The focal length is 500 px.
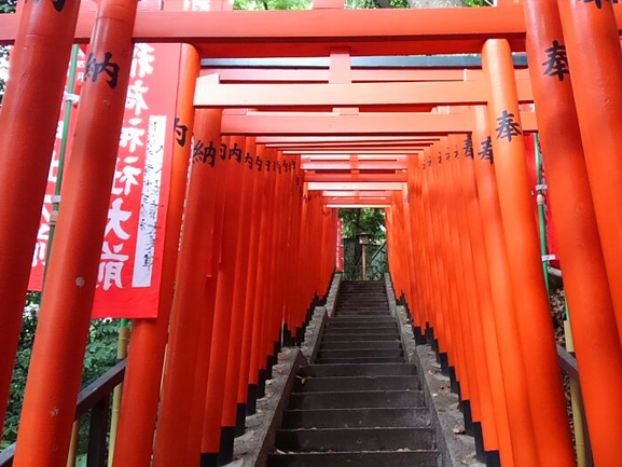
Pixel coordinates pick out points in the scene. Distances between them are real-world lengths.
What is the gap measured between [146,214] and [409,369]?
4.93 metres

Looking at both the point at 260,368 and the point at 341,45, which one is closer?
the point at 341,45

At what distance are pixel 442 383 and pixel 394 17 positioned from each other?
4.64 metres

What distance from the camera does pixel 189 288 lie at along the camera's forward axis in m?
3.45

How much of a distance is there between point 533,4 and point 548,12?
0.28 ft

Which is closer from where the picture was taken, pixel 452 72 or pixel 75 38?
pixel 75 38

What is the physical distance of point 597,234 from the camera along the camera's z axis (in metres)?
1.94

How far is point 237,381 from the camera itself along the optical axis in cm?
482

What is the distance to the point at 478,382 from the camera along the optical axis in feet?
13.9

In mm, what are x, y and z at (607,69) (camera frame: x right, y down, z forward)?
(1069, -591, 1707)

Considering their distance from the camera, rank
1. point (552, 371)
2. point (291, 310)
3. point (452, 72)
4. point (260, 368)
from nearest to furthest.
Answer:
point (552, 371)
point (452, 72)
point (260, 368)
point (291, 310)

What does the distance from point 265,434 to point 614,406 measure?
3.76 m

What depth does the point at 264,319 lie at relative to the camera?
6.29 m

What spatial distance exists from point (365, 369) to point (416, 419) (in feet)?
5.18

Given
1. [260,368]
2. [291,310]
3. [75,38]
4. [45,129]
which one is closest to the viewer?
[45,129]

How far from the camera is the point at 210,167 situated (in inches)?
147

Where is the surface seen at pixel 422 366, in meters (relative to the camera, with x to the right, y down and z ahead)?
(1.49, 1.77, 6.51)

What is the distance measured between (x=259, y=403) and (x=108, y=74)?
4230mm

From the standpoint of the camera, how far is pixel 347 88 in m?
3.78

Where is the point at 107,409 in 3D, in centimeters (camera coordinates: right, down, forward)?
(-116, 100, 293)

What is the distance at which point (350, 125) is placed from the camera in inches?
185

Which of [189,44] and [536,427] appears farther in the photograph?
[189,44]

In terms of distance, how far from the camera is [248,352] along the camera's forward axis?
212 inches
